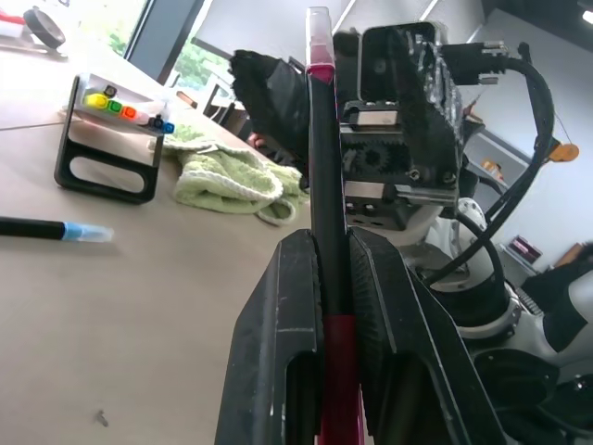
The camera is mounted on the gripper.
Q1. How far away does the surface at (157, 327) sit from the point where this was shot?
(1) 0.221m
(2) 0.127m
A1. 1

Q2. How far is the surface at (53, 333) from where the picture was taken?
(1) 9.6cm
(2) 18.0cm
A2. 2

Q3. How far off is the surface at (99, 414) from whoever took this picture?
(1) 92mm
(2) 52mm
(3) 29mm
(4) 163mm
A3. 4

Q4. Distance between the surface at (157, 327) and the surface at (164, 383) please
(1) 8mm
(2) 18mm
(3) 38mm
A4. 3

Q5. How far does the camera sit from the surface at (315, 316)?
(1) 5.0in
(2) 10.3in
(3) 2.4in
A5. 3

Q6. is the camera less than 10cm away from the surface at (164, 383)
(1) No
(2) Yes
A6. 1

